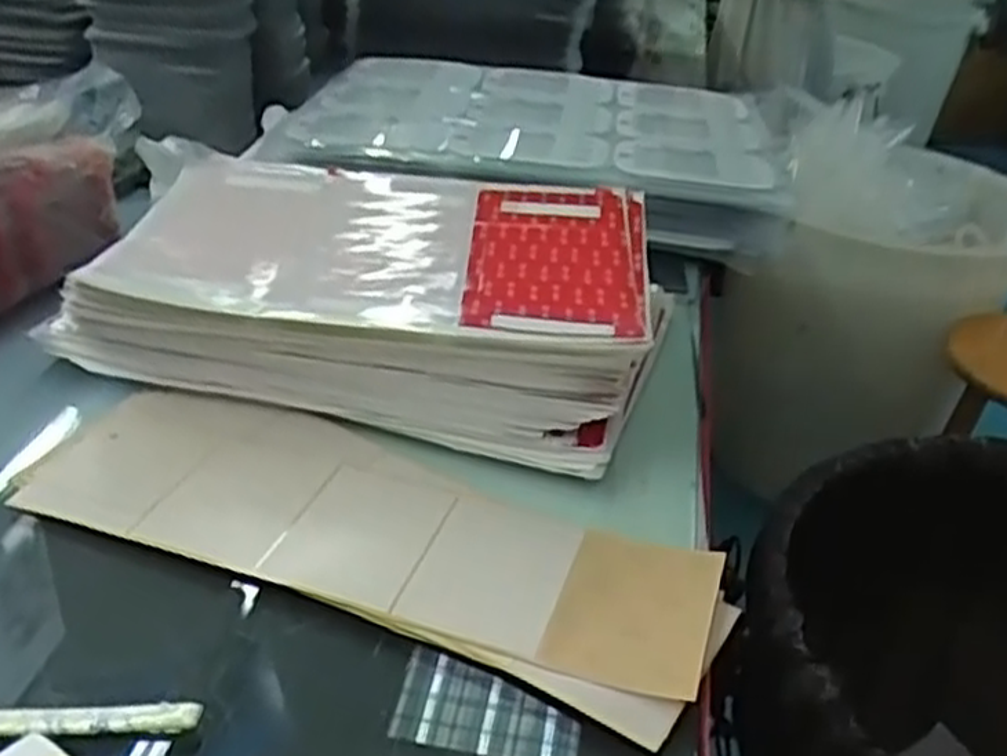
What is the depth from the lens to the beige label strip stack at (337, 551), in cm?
47.4
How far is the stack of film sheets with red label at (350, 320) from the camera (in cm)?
62.2
